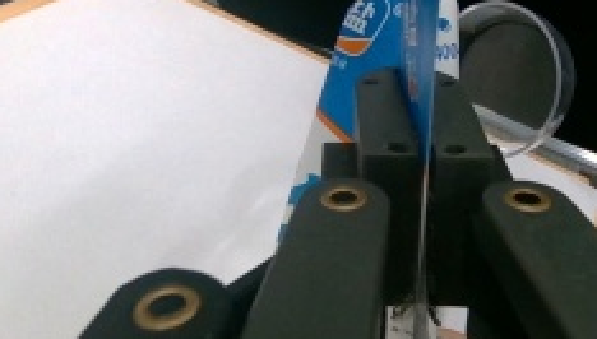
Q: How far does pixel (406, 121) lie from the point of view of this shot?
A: ~9.5 centimetres
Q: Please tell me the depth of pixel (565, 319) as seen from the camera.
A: ~5.4 centimetres
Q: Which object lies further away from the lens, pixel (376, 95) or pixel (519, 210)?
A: pixel (376, 95)
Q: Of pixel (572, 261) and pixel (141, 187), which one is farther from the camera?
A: pixel (141, 187)
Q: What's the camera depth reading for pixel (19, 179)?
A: ~36.6 centimetres
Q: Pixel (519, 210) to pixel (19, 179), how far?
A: ~35.5 centimetres
